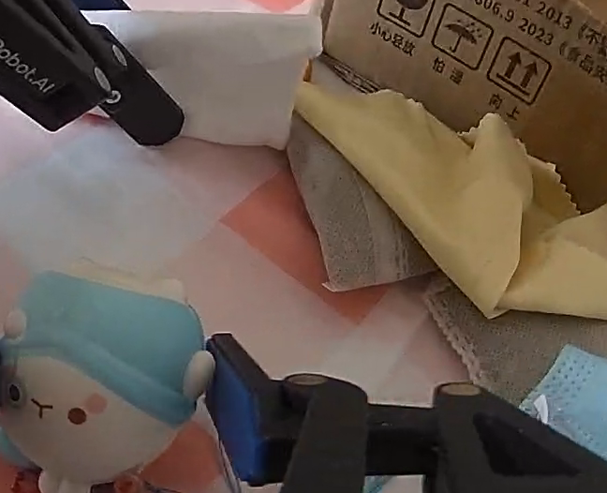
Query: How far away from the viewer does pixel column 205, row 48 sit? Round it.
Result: About 0.21 m
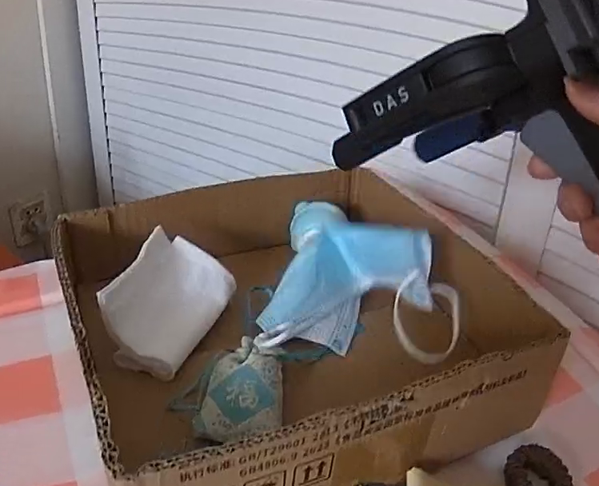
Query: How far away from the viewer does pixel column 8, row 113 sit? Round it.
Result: About 0.93 m
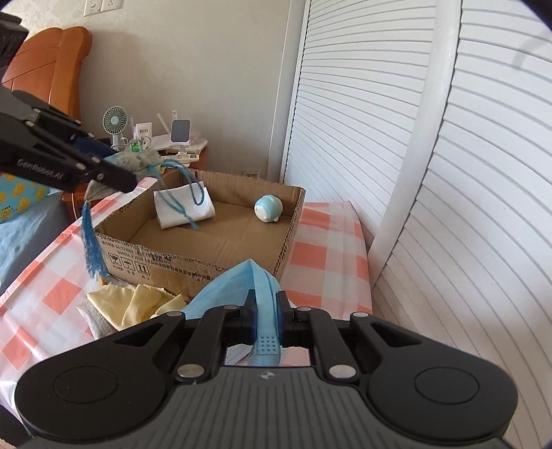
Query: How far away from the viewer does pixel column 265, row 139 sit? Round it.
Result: About 1.08 m
